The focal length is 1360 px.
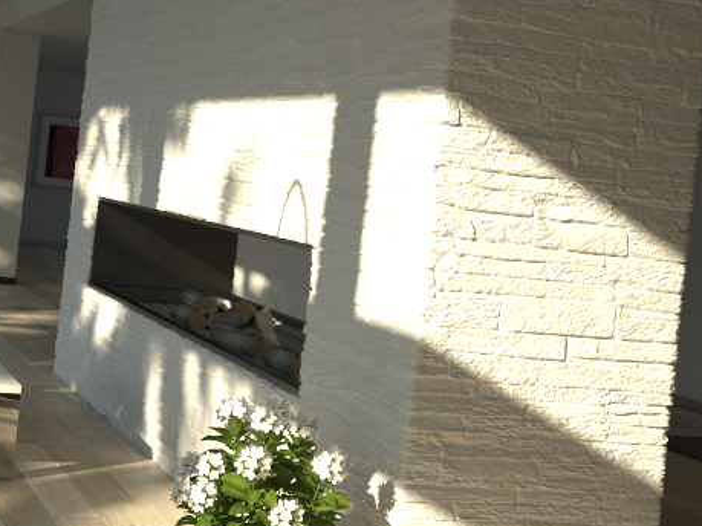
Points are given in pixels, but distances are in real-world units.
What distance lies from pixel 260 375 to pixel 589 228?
1.18m

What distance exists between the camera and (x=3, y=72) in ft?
33.3

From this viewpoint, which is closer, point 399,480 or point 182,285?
point 399,480

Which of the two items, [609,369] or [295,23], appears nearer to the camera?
[609,369]

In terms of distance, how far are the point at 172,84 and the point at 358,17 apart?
1.67 m

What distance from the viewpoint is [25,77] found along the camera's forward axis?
10.2 meters

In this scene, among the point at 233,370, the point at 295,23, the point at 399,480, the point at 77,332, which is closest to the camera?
the point at 399,480

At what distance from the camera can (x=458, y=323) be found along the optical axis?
311 cm

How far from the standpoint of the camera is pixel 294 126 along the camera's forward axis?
12.6 feet

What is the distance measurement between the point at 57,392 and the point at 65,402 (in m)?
0.25

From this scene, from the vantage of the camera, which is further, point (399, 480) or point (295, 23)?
point (295, 23)

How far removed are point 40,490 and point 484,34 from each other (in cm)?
212

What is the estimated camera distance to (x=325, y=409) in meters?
3.50

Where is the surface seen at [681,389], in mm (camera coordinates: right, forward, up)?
(1868, 7996, -708)

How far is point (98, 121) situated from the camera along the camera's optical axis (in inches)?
241

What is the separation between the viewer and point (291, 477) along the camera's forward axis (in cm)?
295

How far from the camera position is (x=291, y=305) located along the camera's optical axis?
9.35 meters

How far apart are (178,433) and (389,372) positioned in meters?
1.62

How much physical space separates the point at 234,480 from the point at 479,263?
2.41ft

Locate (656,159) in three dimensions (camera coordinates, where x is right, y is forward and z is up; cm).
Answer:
(72, 328, 25)

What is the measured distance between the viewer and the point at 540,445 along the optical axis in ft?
10.6

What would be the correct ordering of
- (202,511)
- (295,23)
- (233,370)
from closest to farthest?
(202,511), (295,23), (233,370)

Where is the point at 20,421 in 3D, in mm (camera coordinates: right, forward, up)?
(-1286, 5248, -618)
